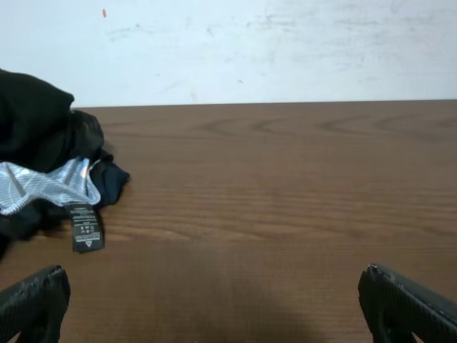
Operator: length the label @ (87,234) please
Give it in cm. Roughly is fine.
Robot: Approx. 5 centimeters
Operator: How far off is the fabric @ (17,185) from the label @ (87,234), in cm? Roughly is fine.
Robot: Approx. 8 centimeters
Operator: What's the depth of the label @ (87,234) in this frame, in cm? Roughly is fine.
Robot: Approx. 30 centimeters
Operator: Does the label @ (87,234) fit in 5 centimeters of space side to side? True or false?
Robot: True
